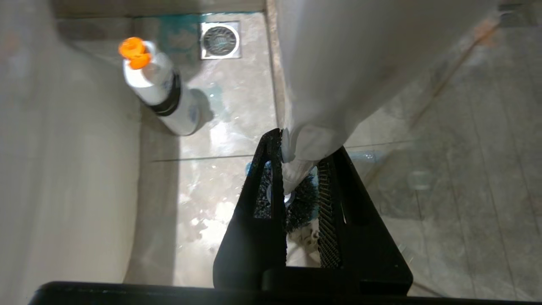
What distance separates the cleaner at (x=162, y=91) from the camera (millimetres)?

421

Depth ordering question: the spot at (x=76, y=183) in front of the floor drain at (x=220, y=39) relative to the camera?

Yes.

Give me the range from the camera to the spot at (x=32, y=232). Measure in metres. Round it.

0.29

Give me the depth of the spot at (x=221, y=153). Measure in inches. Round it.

23

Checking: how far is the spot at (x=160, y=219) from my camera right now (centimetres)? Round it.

56

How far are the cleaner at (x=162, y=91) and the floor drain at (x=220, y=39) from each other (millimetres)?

298

